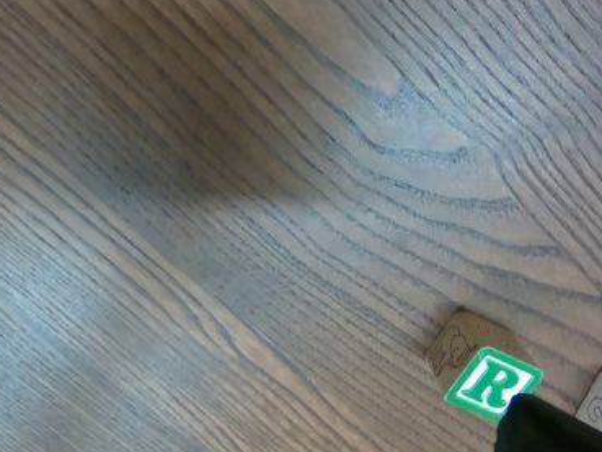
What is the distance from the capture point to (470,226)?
24.0 cm

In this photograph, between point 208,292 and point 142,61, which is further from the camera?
point 208,292

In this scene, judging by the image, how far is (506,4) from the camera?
0.210 metres

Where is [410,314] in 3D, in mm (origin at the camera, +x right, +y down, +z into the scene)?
(49, 41, 253)

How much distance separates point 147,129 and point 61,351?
0.121 m

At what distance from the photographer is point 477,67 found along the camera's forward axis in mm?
217

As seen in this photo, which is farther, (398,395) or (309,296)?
(398,395)

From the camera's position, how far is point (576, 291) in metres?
0.254

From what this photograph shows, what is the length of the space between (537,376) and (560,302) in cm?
4.0

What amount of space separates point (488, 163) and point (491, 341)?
0.074 m

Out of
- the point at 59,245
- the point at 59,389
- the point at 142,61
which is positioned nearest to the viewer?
the point at 142,61

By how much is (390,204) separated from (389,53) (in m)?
0.062

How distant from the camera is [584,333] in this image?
0.261 metres

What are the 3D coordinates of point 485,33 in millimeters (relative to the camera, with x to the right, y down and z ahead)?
(68, -72, 213)

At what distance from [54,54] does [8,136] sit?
0.041 m

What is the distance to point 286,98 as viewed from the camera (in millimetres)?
215

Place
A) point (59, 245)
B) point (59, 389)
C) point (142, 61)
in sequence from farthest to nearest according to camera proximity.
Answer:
point (59, 389) > point (59, 245) > point (142, 61)

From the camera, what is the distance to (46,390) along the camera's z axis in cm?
25.5

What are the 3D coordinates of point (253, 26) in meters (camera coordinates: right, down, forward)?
(-0.019, -0.077, 0.205)

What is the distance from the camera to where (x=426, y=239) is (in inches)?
9.46

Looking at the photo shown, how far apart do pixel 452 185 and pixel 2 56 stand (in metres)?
0.193

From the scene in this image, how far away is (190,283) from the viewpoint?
240 mm

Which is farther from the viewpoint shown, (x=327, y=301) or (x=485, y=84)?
(x=327, y=301)
